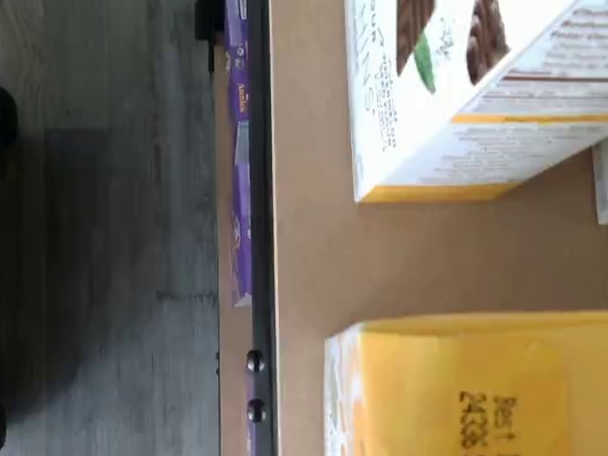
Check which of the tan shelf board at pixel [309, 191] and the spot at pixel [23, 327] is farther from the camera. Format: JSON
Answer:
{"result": "spot at pixel [23, 327]"}
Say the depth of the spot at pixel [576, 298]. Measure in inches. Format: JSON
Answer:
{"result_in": 10.2}
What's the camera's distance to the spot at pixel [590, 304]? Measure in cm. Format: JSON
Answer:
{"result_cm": 26.0}
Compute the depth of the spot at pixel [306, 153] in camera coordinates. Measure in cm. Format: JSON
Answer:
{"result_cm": 25.5}
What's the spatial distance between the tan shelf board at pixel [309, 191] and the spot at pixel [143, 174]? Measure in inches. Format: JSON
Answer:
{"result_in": 30.3}
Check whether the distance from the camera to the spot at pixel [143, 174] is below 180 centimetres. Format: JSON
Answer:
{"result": true}
